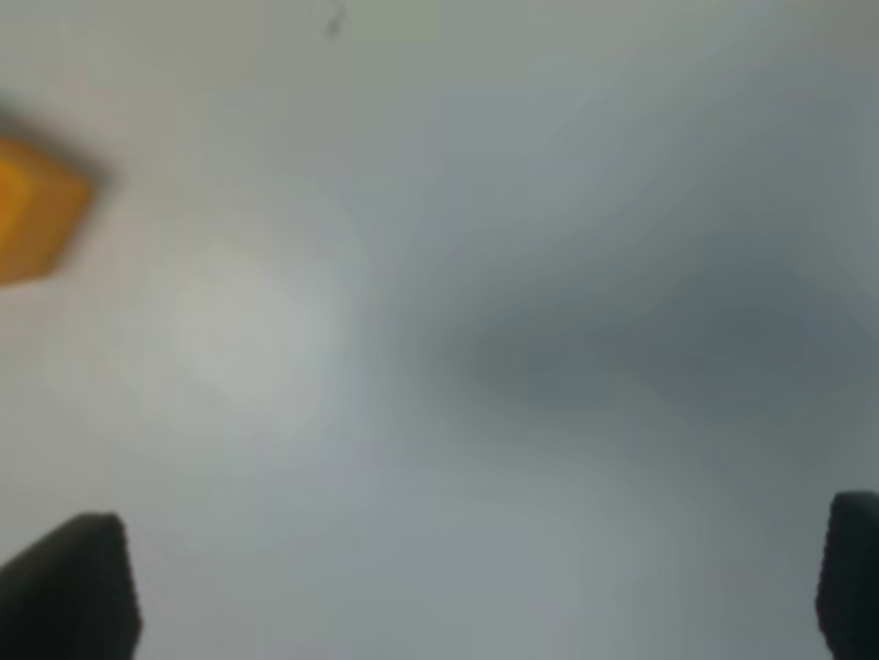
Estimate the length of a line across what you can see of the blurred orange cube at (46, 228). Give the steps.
Actual span ≈ 4.0 cm
Edges: (46, 150), (46, 274)
Apparent span = 274 − 150 = 124 px
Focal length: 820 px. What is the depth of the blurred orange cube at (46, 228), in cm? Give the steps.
Distance = focal length × actual span ÷ apparent span = 820 × 4.0 ÷ 124 = 26.5 cm
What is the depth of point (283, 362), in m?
0.278
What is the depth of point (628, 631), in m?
0.285
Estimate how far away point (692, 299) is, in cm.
27.5
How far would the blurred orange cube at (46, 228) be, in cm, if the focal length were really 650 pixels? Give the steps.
Distance = focal length × actual span ÷ apparent span = 650 × 4.0 ÷ 124 = 21.0 cm
